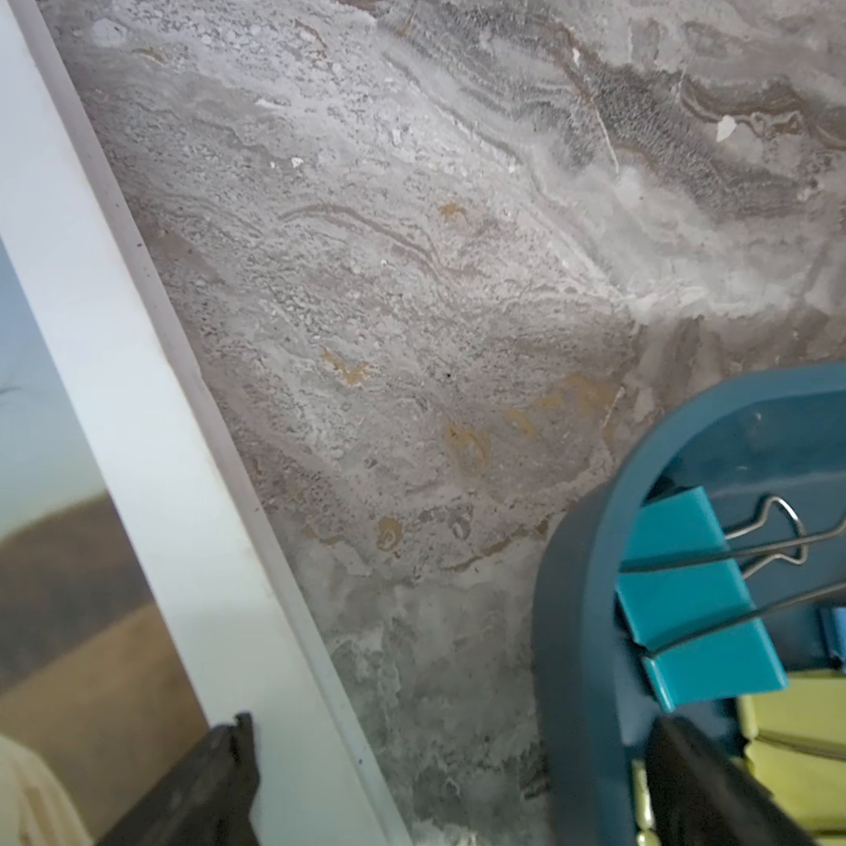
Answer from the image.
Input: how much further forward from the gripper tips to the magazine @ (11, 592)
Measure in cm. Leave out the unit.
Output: 0.8
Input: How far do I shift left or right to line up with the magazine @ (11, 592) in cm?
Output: 7.9 left
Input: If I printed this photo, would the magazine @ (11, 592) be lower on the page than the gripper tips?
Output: no
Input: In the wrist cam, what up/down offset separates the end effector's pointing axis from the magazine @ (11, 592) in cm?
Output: 2.2 up
